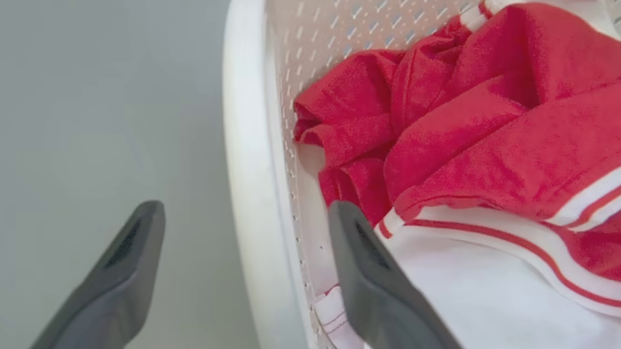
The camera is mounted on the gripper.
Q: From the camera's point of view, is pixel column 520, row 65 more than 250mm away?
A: No
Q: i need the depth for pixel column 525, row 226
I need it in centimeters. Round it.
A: 17cm
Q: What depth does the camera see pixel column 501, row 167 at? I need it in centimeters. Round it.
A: 17cm
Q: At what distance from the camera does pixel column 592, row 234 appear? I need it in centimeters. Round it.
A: 18cm
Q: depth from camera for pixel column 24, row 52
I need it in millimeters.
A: 226mm
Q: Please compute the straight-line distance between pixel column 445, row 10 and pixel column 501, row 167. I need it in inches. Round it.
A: 3in
